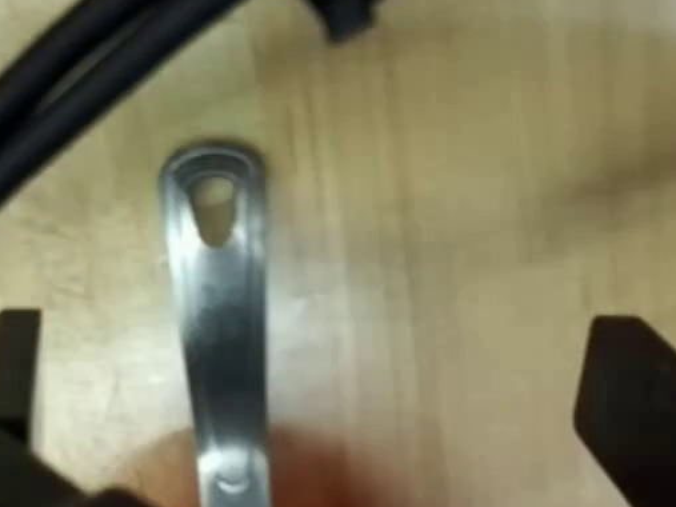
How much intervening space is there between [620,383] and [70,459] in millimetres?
114

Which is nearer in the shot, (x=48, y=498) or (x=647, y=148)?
(x=48, y=498)

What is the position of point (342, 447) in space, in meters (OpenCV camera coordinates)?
(0.000, 0.041, 0.213)

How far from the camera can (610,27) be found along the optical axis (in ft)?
0.63

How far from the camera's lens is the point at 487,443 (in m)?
0.22

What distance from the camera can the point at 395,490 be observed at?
218 mm

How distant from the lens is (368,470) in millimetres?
216

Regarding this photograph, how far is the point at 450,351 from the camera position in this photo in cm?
20.9

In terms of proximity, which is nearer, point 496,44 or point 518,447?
point 496,44

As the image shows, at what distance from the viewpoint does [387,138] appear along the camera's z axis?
0.636 ft

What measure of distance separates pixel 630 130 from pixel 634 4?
2.3cm

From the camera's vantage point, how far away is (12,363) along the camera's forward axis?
0.13 meters

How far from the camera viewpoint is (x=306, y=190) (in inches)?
7.69

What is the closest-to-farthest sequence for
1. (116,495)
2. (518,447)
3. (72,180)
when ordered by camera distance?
(116,495) → (72,180) → (518,447)

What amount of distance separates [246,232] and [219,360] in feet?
0.09

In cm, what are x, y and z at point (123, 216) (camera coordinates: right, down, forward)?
(-4.3, -0.7, 19.3)

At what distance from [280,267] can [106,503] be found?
0.11m

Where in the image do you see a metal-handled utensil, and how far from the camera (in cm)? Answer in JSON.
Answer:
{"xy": [226, 359], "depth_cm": 20.2}
